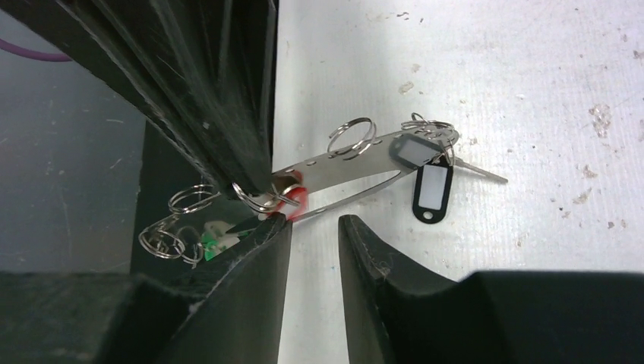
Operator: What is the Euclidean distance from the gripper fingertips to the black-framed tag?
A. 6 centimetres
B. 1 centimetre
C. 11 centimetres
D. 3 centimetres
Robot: C.
